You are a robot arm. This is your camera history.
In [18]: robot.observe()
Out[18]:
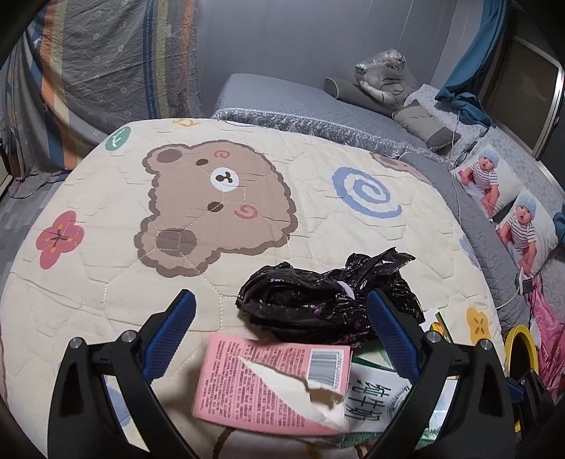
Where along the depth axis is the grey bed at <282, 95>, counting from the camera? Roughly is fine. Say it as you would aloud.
One hundred four centimetres.
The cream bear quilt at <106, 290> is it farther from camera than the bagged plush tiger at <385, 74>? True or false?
False.
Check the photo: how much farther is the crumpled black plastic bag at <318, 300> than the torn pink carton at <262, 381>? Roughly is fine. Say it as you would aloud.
Three centimetres.
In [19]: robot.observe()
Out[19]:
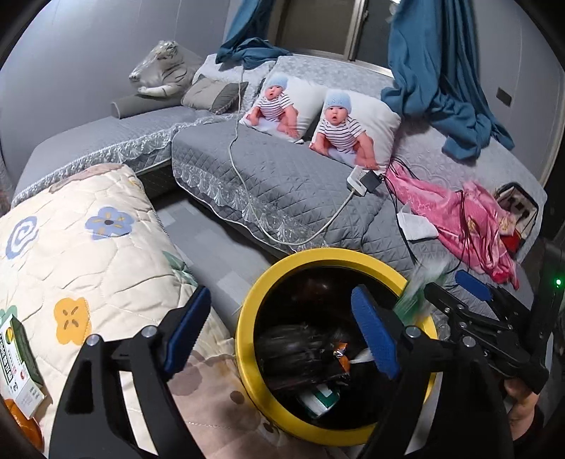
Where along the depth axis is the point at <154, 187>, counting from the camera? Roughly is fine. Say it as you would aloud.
One hundred four centimetres.
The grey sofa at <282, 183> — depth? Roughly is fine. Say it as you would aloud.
Sixty-seven centimetres.
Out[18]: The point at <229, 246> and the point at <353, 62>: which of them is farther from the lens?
The point at <353, 62>.
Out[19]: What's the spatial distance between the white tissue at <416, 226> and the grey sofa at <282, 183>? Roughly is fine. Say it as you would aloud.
Forty-four centimetres.
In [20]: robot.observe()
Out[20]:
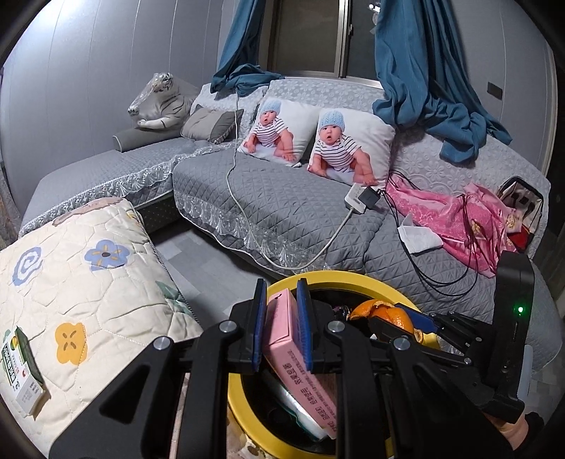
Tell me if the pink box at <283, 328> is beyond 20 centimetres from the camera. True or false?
False.
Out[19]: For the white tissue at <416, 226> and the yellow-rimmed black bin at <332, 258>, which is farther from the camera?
The white tissue.
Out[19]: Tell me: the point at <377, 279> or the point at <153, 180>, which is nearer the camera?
The point at <377, 279>.
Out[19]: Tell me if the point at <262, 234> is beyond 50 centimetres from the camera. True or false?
True.
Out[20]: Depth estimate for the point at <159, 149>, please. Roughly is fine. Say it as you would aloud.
One hundred twenty-two centimetres.
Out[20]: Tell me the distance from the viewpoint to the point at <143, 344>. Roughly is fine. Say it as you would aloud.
Seventeen centimetres.
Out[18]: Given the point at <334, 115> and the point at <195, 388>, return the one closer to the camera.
The point at <195, 388>.
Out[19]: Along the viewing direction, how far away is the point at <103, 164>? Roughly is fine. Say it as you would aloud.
Thirty-six centimetres.
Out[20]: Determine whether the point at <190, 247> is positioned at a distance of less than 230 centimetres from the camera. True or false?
True.
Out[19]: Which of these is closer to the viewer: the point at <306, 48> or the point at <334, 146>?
The point at <334, 146>.
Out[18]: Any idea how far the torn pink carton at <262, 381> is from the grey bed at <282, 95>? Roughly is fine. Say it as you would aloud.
One hundred twenty-five centimetres.
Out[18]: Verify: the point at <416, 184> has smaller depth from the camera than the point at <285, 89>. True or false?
True.
